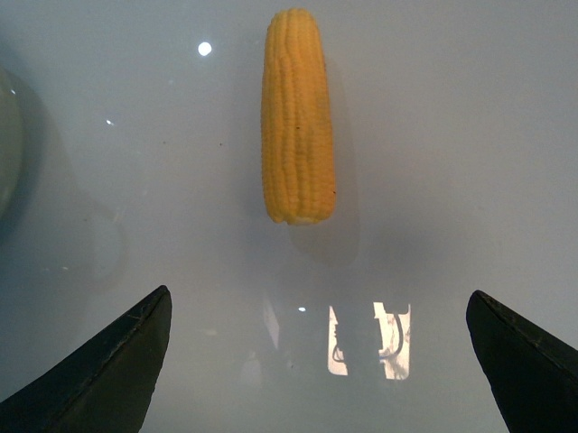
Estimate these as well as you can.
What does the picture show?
A corn cob lies on a shiny grey surface, with two black gripper fingers at the bottom corners and part of a rounded object at the left edge.
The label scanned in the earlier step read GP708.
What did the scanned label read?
The scanned label read GP708.
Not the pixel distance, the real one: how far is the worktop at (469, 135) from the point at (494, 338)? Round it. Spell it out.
Twenty-two centimetres.
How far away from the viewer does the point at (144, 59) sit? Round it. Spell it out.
Thirty-one centimetres.
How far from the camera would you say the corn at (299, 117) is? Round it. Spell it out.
Twenty-three centimetres.
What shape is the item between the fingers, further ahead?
It is long and roughly cylindrical, narrowing towards one end.
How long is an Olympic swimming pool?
An Olympic swimming pool is 50 metres long.
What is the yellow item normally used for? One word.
Eating
